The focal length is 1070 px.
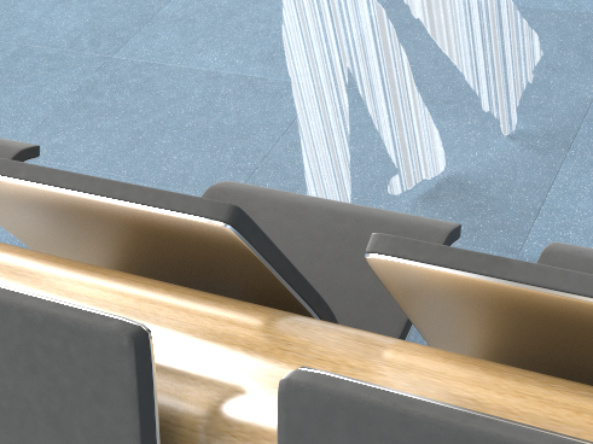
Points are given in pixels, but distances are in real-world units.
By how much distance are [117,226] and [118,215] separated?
50 millimetres

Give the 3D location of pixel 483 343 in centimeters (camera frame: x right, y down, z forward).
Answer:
(22, 14, 124)

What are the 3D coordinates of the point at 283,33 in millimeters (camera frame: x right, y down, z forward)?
(-26, -372, 2094)

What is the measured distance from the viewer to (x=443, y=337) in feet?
4.19

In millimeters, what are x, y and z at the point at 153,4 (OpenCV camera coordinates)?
(-468, -717, 3512)

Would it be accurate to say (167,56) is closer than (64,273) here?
No

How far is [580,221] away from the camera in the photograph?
235cm

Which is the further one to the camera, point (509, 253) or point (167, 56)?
point (167, 56)

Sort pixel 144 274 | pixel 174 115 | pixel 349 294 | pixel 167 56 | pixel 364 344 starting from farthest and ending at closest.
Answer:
pixel 167 56 → pixel 174 115 → pixel 349 294 → pixel 144 274 → pixel 364 344

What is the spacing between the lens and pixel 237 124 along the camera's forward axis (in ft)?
9.50

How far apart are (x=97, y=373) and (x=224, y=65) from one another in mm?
2115

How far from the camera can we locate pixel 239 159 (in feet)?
9.10

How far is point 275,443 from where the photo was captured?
1119 mm

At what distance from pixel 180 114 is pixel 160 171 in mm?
254

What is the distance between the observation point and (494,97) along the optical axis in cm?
253

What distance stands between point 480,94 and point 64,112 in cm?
126

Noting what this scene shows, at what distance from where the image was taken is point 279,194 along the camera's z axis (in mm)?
1988

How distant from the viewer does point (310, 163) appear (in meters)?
2.30

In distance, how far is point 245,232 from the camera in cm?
122

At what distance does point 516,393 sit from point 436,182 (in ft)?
4.97

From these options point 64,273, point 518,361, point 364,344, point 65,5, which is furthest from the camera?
point 65,5

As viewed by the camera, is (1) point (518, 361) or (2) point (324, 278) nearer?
(1) point (518, 361)

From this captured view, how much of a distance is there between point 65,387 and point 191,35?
2.29 metres
